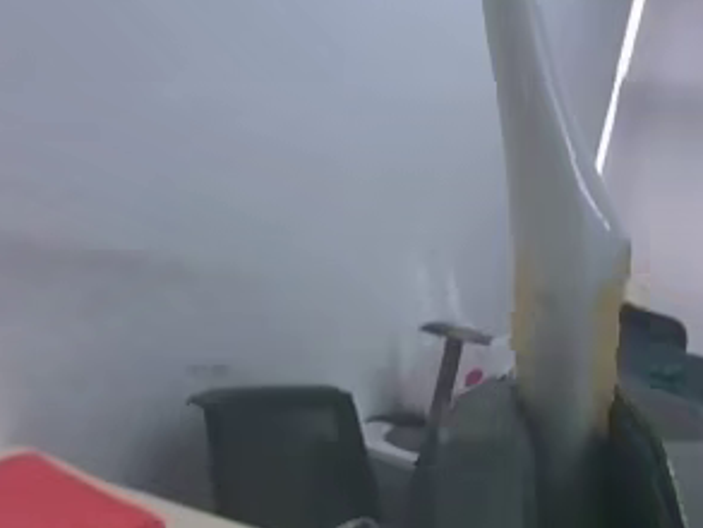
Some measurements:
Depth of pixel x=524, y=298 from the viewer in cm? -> 9.0 centimetres.
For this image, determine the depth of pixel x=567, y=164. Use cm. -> 9.2 centimetres.
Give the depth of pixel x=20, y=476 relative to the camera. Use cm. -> 78.2 centimetres.
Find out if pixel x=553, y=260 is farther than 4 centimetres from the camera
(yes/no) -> Yes.
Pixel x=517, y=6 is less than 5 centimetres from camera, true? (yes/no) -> No.
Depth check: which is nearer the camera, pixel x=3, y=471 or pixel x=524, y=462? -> Pixel x=524, y=462.
